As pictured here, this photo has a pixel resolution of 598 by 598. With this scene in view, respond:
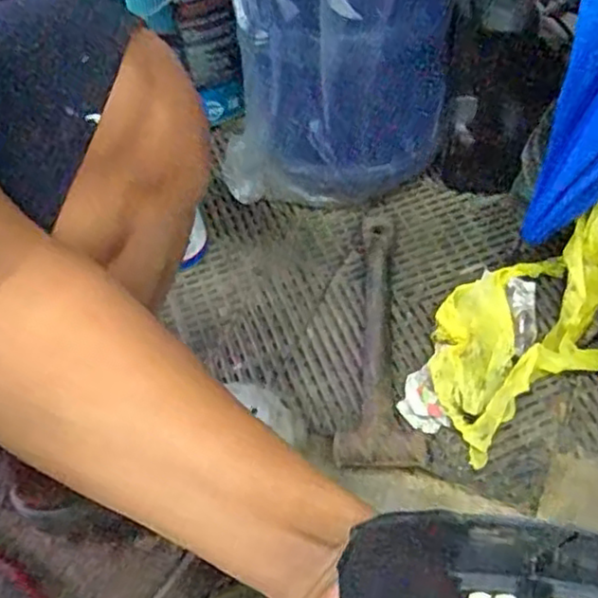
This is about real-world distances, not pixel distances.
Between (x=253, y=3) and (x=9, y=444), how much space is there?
21.46 inches

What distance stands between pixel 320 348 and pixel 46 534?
33.7cm

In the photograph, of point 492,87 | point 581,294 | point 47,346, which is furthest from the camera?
point 492,87

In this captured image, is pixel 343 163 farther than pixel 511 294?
Yes

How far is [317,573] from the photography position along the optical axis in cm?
34.1

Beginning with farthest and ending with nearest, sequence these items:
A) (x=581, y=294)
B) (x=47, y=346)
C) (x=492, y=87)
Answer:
(x=492, y=87)
(x=581, y=294)
(x=47, y=346)

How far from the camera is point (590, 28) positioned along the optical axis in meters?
0.696

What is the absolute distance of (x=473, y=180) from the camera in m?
0.894

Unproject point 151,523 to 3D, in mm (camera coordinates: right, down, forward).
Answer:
(-71, 111, 350)

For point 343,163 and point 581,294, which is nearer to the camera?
point 581,294

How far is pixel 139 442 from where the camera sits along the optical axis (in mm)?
332

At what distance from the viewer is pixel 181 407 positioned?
346 mm

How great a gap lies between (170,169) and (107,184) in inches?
1.58

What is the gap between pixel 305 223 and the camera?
0.912 metres

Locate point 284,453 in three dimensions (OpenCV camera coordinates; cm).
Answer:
(-0.5, 8.1, 36.1)

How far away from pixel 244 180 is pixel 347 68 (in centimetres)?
23.7

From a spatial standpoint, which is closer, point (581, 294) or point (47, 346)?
point (47, 346)

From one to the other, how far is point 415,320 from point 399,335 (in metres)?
0.030

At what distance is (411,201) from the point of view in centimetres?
91.4

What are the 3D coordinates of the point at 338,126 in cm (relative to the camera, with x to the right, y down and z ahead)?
(5.4, -21.4, 81.2)

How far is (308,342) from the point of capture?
2.635 feet

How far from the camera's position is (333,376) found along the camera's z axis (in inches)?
30.49

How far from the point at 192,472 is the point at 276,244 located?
0.580 m
